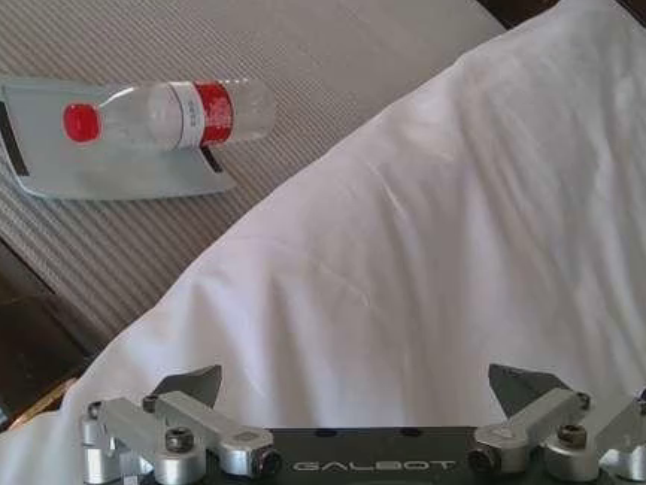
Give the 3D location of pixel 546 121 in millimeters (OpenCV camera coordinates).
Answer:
(258, -139, 675)

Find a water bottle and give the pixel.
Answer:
(166, 115)

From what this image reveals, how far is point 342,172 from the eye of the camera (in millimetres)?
412

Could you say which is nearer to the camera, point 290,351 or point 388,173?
point 290,351

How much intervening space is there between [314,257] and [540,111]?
1.581 feet

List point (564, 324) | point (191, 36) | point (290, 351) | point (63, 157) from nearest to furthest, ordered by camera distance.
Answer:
1. point (290, 351)
2. point (564, 324)
3. point (63, 157)
4. point (191, 36)

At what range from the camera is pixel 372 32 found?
1.016m

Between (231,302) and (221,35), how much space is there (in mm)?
584

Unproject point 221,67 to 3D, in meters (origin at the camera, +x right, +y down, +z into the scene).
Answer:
(-0.125, -0.217, 0.729)

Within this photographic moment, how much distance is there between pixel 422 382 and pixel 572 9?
1.184m

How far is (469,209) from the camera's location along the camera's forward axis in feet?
1.438

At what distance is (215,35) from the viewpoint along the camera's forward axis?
767mm

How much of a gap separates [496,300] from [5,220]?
36.3 cm

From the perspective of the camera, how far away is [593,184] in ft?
2.057

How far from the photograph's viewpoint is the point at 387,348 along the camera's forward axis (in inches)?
11.73

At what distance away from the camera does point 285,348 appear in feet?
0.881

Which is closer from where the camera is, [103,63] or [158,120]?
[158,120]

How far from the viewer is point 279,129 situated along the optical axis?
706mm
